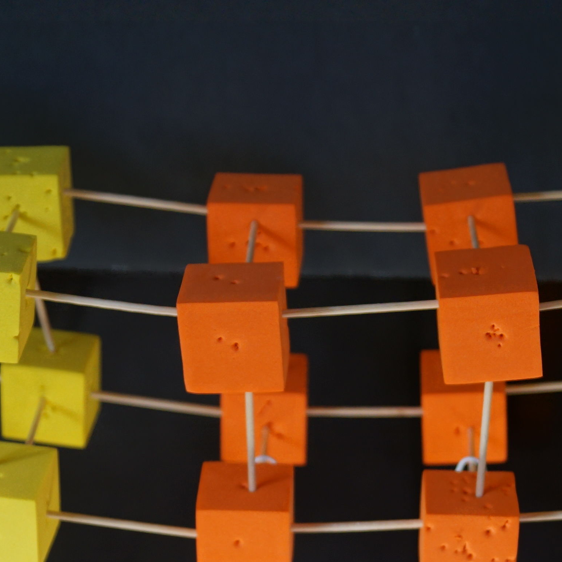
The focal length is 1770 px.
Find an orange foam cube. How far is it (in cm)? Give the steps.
Pixel: (488, 314)
Opposite edges: (483, 249), (493, 378)
Span in the image = sqrt((493 - 483)^2 + (378 - 249)^2) = 129 px
Actual span: about 3.0 cm
Distance = focal length * actual span / span in the image = 1770 * 3.0 / 129 = 41.2 cm
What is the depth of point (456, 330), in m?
0.407
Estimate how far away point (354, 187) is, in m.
0.590
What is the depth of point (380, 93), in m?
0.565
